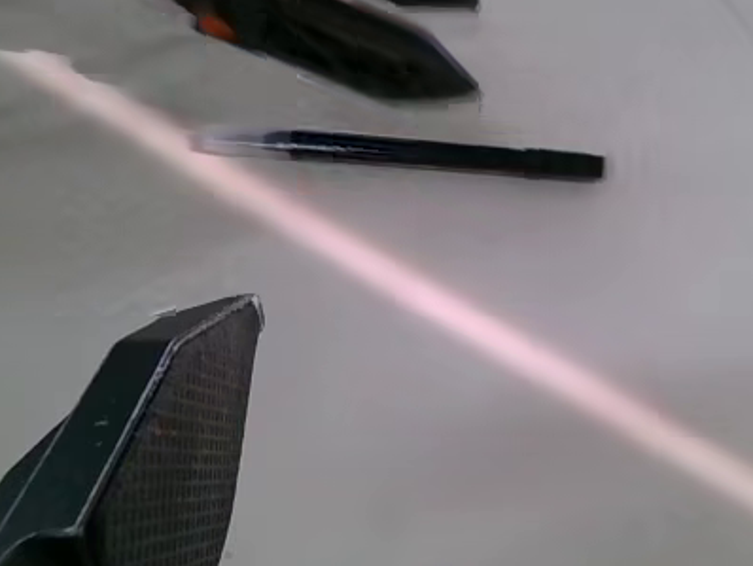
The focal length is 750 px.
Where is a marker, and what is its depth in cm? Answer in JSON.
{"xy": [419, 154], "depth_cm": 28.7}
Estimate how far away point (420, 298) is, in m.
0.252
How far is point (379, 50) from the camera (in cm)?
25.3
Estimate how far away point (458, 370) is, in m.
0.235
